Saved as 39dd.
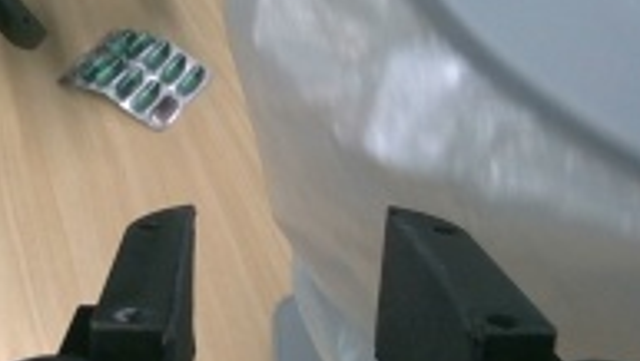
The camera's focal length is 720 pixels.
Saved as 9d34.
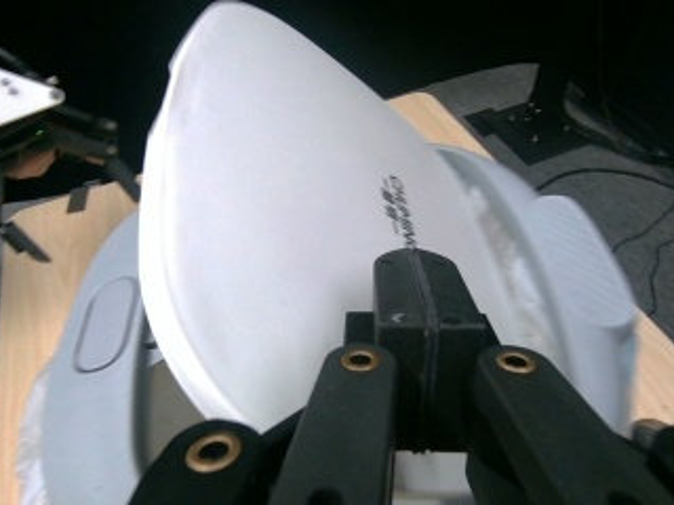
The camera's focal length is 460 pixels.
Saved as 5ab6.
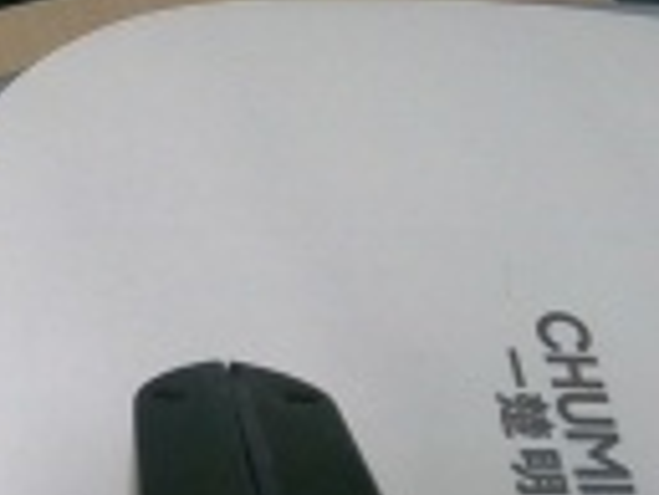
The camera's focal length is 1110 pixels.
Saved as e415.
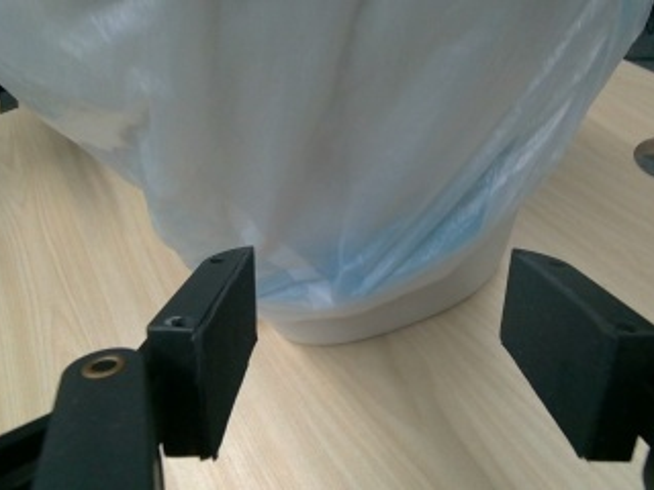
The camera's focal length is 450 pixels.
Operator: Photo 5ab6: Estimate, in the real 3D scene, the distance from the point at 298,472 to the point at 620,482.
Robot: Around 2.4 inches
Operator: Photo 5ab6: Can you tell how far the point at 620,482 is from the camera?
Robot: Around 5.3 inches
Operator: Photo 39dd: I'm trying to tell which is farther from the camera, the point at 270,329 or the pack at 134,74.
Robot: The pack at 134,74
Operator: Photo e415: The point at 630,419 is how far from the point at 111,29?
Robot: Around 5.3 inches
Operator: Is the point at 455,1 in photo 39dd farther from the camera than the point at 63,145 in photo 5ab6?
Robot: No
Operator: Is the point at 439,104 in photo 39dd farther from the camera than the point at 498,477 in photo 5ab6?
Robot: No
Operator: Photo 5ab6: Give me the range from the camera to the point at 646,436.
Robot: Around 5.5 inches
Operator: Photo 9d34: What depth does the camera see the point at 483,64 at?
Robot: Around 60.4 inches
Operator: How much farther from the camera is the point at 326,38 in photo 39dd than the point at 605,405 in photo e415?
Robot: 1.7 inches
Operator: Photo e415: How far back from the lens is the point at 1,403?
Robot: Around 12.0 inches
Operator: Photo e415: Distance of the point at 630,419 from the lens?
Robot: Around 2.8 inches
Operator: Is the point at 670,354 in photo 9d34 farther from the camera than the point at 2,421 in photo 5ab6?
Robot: Yes
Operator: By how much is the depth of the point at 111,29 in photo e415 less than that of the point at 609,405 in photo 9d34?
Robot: 1.6 inches
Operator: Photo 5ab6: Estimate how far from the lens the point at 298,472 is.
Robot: Around 3.4 inches
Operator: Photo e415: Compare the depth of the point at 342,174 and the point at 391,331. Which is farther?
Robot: The point at 391,331
